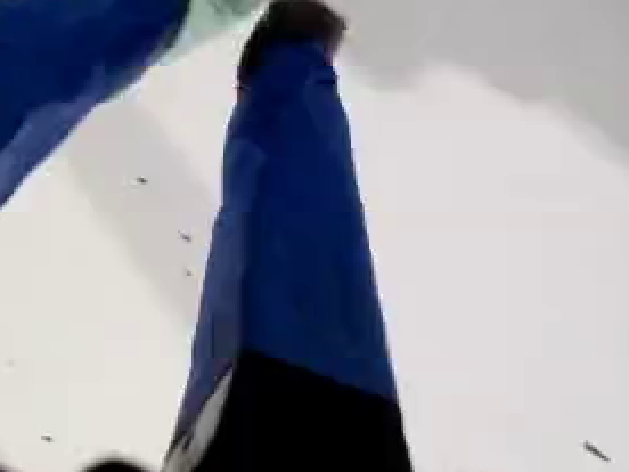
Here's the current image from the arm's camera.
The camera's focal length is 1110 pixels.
Depth estimate for the point at (534, 274), please. [cm] Roughly is fine. Answer in a sentence.
The distance between the lens and the point at (534, 274) is 20 centimetres.
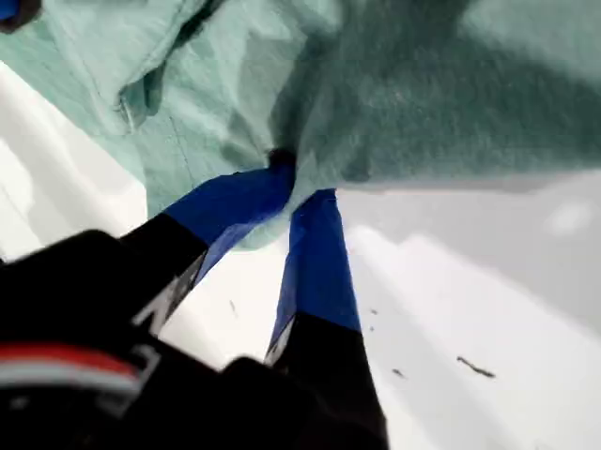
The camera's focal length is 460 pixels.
Depth estimate for the point at (444, 233), please. [cm] Roughly is fine. Answer in a sentence.
The distance between the lens and the point at (444, 233) is 16 centimetres.
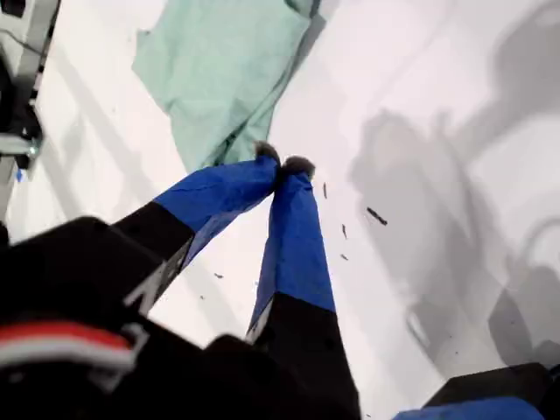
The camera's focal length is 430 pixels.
Depth estimate for the point at (444, 110), please. [cm] Roughly is fine. Answer in a sentence.
The distance between the lens and the point at (444, 110) is 23 centimetres.
